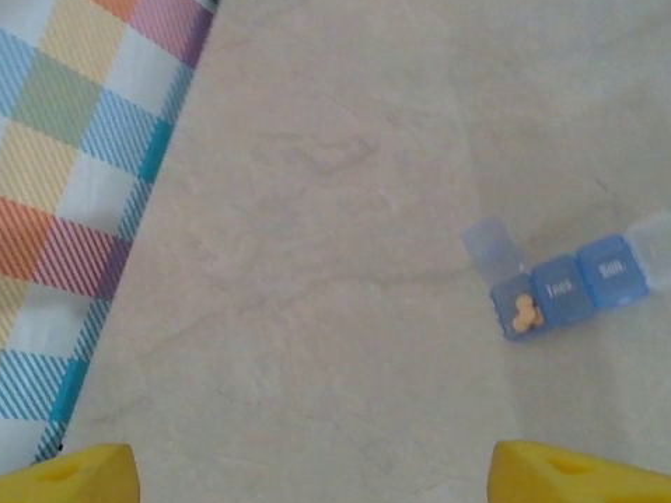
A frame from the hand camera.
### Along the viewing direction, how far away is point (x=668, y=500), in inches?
2.8 inches

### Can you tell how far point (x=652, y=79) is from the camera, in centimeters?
36.9 centimeters

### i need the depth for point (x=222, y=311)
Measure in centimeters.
54.5 centimeters

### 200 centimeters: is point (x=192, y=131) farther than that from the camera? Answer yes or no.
no

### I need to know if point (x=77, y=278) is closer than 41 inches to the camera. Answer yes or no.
yes

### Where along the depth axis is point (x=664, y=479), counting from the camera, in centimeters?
7.4 centimeters

